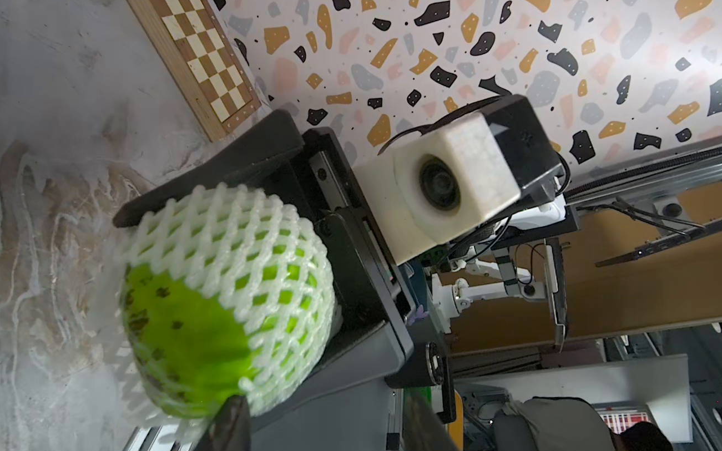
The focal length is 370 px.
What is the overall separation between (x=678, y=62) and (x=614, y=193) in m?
0.21

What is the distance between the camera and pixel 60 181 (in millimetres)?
289

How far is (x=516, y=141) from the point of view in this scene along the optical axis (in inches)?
5.48

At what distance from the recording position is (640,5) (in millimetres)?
579

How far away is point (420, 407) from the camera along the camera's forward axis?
0.292 ft

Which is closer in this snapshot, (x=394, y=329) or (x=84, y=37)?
(x=394, y=329)

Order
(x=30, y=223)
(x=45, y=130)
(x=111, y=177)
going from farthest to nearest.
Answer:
1. (x=111, y=177)
2. (x=45, y=130)
3. (x=30, y=223)

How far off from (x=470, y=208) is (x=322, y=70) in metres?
0.59

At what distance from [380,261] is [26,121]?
1.003ft

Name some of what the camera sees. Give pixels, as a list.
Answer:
- foam net (230, 229)
- custard apple (185, 333)

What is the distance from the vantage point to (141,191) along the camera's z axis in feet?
1.18

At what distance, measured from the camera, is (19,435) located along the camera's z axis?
0.23 m

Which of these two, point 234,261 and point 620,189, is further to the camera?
point 620,189

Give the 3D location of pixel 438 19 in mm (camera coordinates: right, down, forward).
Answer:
(124, -318, 607)

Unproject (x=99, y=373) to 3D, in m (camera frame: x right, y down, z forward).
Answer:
(-0.209, 0.110, 0.288)

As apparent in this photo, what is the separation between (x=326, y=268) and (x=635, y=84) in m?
0.72

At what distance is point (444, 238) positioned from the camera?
157 millimetres

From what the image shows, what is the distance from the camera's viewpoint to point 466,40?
0.62 m
